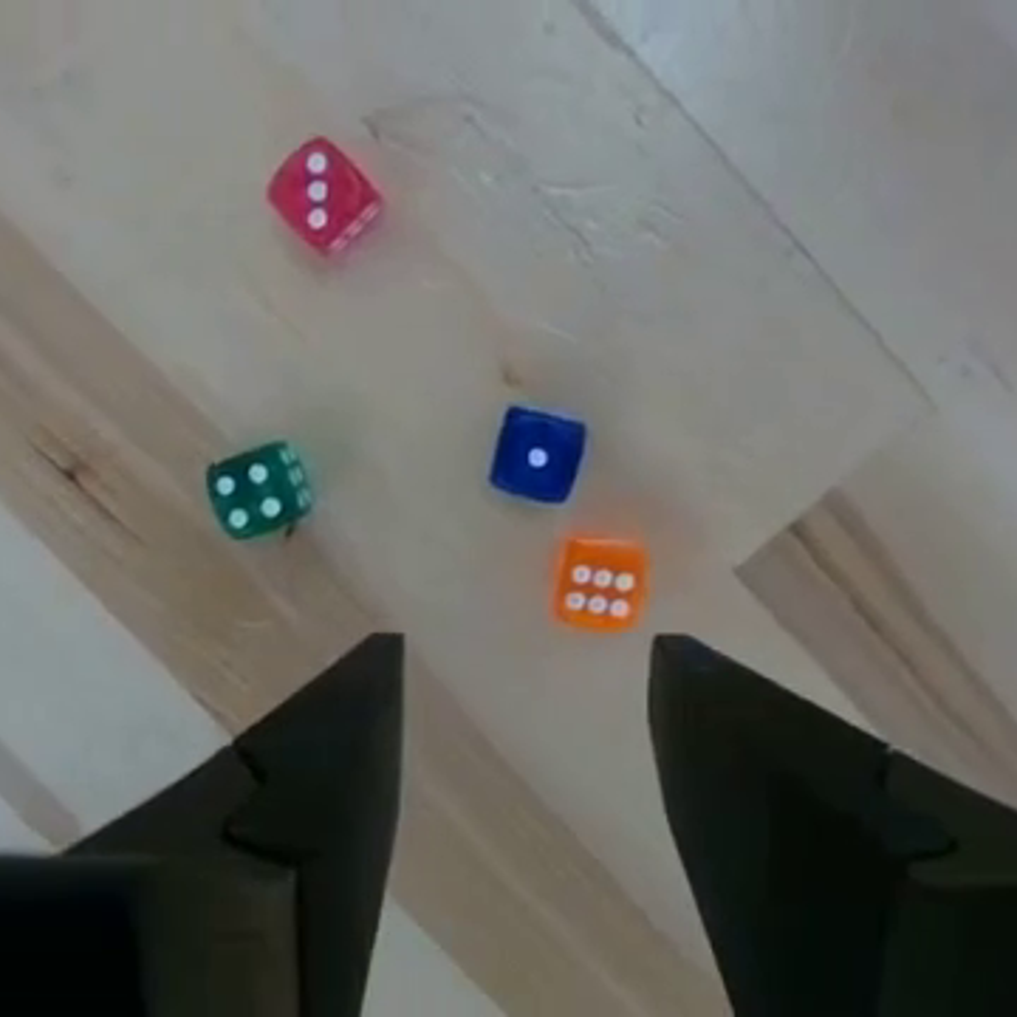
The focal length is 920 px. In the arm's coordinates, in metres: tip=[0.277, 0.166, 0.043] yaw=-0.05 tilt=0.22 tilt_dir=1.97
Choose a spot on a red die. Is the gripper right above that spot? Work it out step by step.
Red die: at (323, 196)
Spot straight below the gripper: (532, 564)
Error right in the image ≈ -0.033 m
Error up in the image ≈ 0.060 m
Image right, in the arm's axes = (cos(yaw), sin(yaw)) = (cos(-0.05), sin(-0.05)) = (0.999, -0.050)
Image up, in the arm's axes = (-sin(yaw), cos(yaw)) = (0.050, 0.999)
Move = error right * image right + error up * image up = -0.033 * (0.999, -0.050) + 0.060 * (0.050, 0.999) = (-0.030, 0.062) m
Target = tip + move = (0.277, 0.166) + (-0.030, 0.062) = (0.247, 0.228) m
Length of the move = sqrt((-0.030)^2 + 0.062^2) = 0.069 m
Lined up (within 0.02 m)? 0.069 >= 0.02, so no
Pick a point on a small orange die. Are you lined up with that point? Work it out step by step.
Small orange die: at (600, 583)
Spot straight below the gripper: (532, 564)
Error right in the image ≈ 0.011 m
Error up in the image ≈ 0.000 m
Image right, in the arm's axes = (cos(yaw), sin(yaw)) = (cos(-0.05), sin(-0.05)) = (0.999, -0.050)
Image up, in the arm's axes = (-sin(yaw), cos(yaw)) = (0.050, 0.999)
Move = error right * image right + error up * image up = 0.011 * (0.999, -0.050) + 0.000 * (0.050, 0.999) = (0.011, -0.001) m
Target = tip + move = (0.277, 0.166) + (0.011, -0.001) = (0.288, 0.165) m
Length of the move = sqrt(0.011^2 + (-0.001)^2) = 0.011 m
Lined up (within 0.02 m)? 0.011 < 0.02, so yes
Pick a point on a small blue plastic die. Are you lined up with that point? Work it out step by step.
Small blue plastic die: at (538, 453)
Spot straight below the gripper: (532, 564)
Error right in the image ≈ 0.000 m
Error up in the image ≈ 0.021 m
Image right, in the arm's axes = (cos(yaw), sin(yaw)) = (cos(-0.05), sin(-0.05)) = (0.999, -0.050)
Image up, in the arm's axes = (-sin(yaw), cos(yaw)) = (0.050, 0.999)
Move = error right * image right + error up * image up = 0.000 * (0.999, -0.050) + 0.021 * (0.050, 0.999) = (0.001, 0.021) m
Target = tip + move = (0.277, 0.166) + (0.001, 0.021) = (0.278, 0.187) m
Length of the move = sqrt(0.001^2 + 0.021^2) = 0.021 m
Lined up (within 0.02 m)? 0.021 >= 0.02, so no
